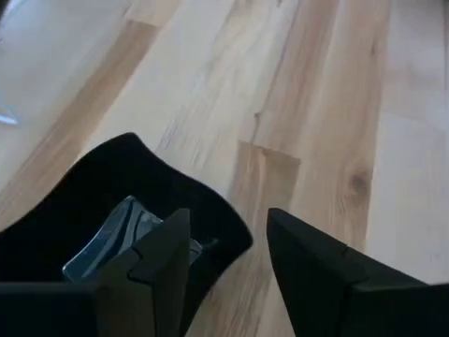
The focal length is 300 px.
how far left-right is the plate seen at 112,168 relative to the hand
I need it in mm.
left 62
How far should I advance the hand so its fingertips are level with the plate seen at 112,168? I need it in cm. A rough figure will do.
7
